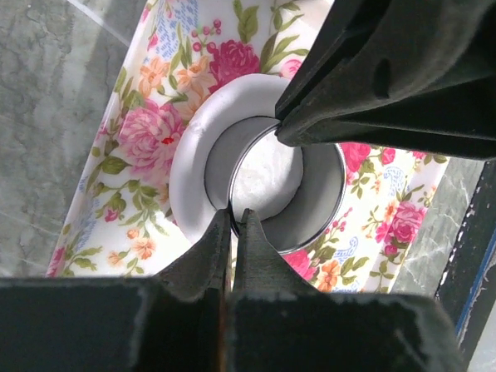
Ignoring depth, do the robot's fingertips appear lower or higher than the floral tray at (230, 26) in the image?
lower
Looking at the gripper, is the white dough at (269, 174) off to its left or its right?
right
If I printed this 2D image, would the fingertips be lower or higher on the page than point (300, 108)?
lower
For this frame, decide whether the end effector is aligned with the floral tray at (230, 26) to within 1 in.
no
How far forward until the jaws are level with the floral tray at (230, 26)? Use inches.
2.6
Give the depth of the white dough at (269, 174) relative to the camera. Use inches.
6.9
